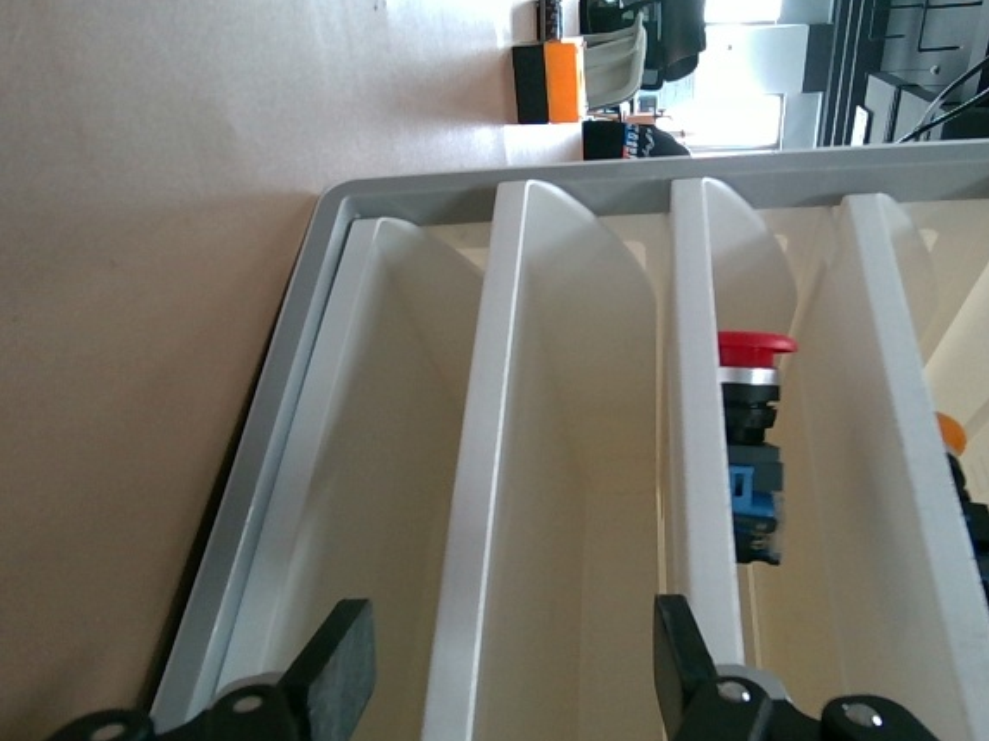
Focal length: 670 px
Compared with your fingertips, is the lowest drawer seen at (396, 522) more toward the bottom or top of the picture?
top
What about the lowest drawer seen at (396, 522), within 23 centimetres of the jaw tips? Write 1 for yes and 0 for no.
1
